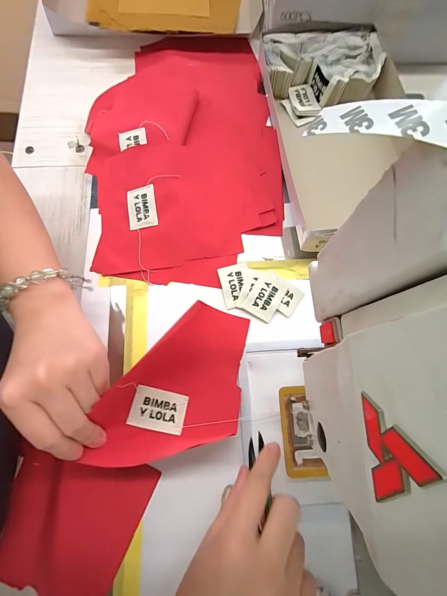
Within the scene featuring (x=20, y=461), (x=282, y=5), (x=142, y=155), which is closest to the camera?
(x=20, y=461)

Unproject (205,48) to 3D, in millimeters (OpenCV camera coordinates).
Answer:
(-28, -390, 441)

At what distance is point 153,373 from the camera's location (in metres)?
0.26

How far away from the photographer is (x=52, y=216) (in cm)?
36.5

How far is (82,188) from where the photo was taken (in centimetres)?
37.3

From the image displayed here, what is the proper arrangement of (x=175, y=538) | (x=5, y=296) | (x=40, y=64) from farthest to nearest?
(x=40, y=64) > (x=175, y=538) > (x=5, y=296)

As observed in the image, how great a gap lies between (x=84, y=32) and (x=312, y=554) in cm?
71.8

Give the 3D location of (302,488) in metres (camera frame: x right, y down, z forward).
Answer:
(0.078, 0.187, 0.277)

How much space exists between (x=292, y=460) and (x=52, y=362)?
0.22 meters

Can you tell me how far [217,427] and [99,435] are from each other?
0.333ft

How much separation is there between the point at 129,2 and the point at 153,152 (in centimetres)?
31.4

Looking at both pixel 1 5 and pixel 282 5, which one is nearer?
pixel 282 5

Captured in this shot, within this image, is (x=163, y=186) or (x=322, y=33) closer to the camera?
(x=163, y=186)

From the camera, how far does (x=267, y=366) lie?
30.6 centimetres

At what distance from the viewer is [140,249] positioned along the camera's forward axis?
32.8 cm

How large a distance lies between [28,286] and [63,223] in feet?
0.55

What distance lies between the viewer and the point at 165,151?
1.114 ft

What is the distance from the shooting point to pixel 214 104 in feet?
1.26

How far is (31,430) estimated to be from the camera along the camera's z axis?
187 mm

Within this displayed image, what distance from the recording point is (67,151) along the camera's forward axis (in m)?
0.39

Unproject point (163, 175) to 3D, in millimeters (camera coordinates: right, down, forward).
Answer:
(-70, -144, 330)
